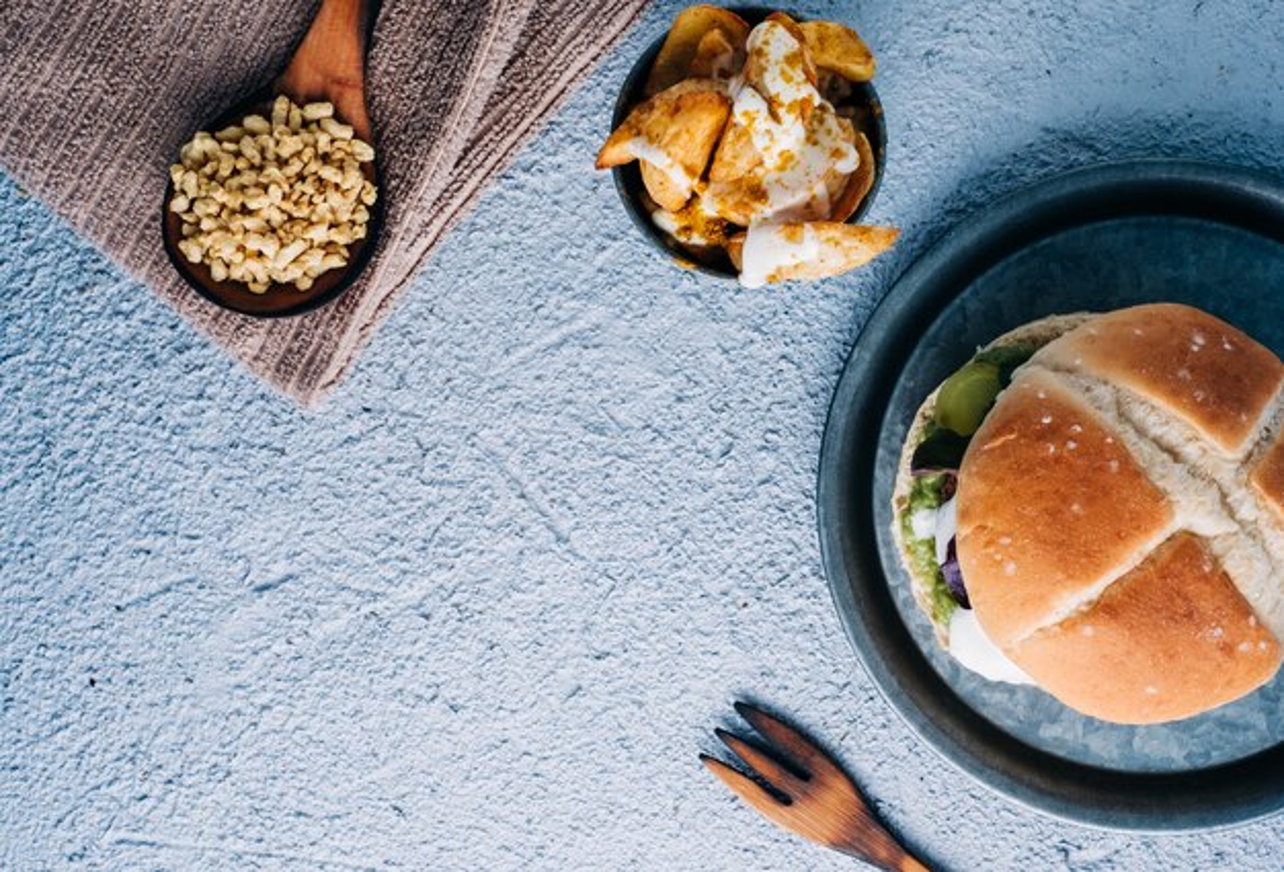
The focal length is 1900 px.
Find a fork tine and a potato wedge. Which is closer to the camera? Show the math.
Fork tine: pixel (790, 741), depth ≈ 55.7 cm
Potato wedge: pixel (825, 249), depth ≈ 48.7 cm
Comparison: 48.7 < 55.7
Closer: potato wedge
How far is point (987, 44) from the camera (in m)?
0.536
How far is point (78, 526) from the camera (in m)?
0.567
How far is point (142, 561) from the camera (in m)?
0.568
